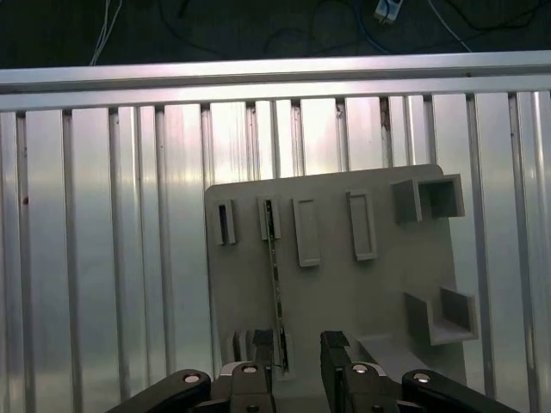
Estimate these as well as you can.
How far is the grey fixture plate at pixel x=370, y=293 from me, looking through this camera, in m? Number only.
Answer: 0.29
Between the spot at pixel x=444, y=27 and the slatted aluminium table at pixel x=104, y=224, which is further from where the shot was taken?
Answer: spot at pixel x=444, y=27
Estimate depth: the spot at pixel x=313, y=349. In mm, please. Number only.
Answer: 287
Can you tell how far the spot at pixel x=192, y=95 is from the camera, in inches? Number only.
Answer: 12
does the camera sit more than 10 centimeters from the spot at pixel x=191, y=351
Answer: Yep.
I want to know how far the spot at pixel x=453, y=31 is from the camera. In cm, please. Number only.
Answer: 118
